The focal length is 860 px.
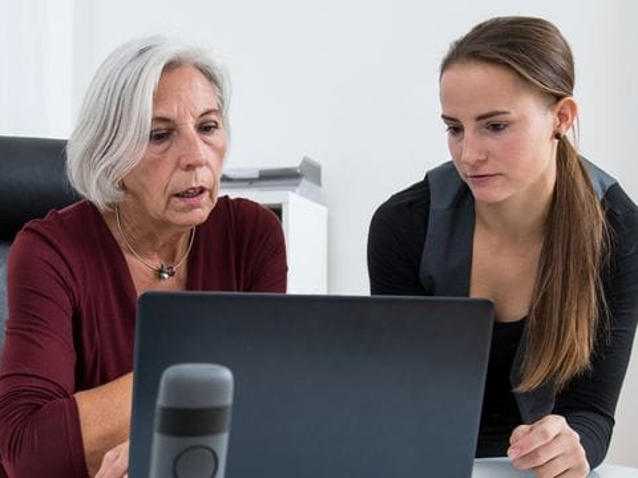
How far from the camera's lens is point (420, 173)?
100 inches

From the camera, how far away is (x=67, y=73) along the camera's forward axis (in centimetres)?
271

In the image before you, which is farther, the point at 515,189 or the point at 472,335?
the point at 515,189

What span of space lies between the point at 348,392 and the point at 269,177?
5.94ft

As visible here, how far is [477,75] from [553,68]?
119mm

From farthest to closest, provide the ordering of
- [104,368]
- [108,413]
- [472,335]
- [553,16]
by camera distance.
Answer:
[553,16] → [104,368] → [108,413] → [472,335]

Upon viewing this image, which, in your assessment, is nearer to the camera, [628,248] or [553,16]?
[628,248]

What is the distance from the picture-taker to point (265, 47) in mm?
2746

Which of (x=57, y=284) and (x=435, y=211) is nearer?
(x=57, y=284)

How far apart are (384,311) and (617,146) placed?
1.91m

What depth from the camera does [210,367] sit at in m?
0.36

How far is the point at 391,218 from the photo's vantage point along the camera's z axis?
1.36 meters

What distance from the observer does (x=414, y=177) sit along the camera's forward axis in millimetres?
2553

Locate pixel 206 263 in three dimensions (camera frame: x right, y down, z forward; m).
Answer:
(-0.17, 0.04, 1.31)

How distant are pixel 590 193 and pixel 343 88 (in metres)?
1.44

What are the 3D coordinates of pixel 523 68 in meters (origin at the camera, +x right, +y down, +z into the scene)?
(0.29, -0.24, 1.22)

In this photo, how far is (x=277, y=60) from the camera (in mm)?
2727

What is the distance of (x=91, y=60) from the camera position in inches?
112

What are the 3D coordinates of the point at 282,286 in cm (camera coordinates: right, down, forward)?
(-6, 7, 134)

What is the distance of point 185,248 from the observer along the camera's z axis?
1.33m

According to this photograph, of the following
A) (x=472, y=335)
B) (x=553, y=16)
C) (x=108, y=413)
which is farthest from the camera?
(x=553, y=16)

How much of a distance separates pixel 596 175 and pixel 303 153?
56.2 inches

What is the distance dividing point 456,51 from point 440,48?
130cm
